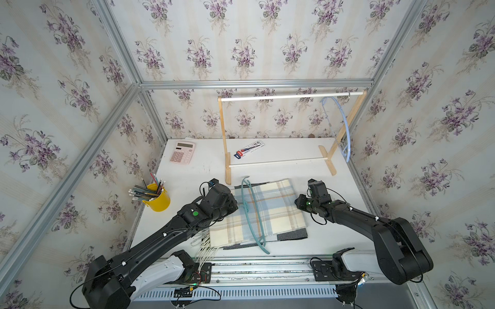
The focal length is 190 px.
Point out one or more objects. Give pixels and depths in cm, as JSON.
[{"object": "pink calculator", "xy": [182, 153], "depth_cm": 113.1}, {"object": "yellow pencil cup", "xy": [161, 203], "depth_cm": 86.8}]
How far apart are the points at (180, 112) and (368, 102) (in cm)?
107.2
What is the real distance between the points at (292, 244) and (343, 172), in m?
0.513
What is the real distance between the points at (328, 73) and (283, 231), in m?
0.807
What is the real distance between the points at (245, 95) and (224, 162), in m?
0.394
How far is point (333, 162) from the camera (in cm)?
110.0
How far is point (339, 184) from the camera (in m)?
1.018
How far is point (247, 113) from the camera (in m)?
1.145
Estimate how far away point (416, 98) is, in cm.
76.8
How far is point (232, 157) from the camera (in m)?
1.138
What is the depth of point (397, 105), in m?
0.861
